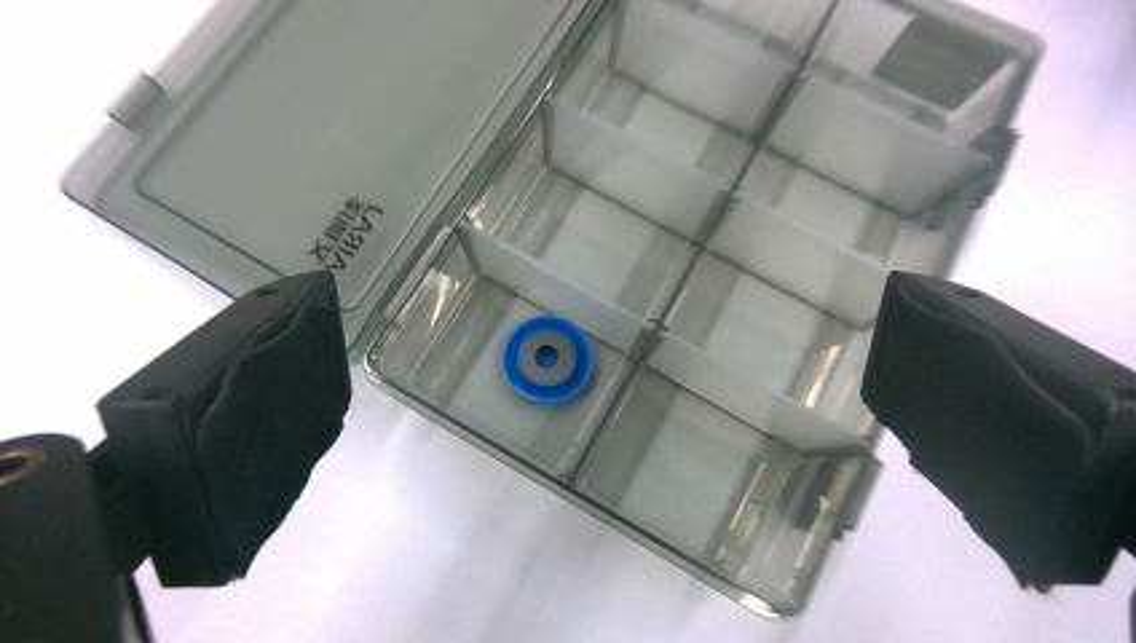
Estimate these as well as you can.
Does the blue disc have a width smaller than 4 centimetres? -> yes
If the robot picked up the blue disc, which way would it have to carry it in the image to reach the smoky translucent plastic organiser box seen at column 665, row 170, down or up? -> up
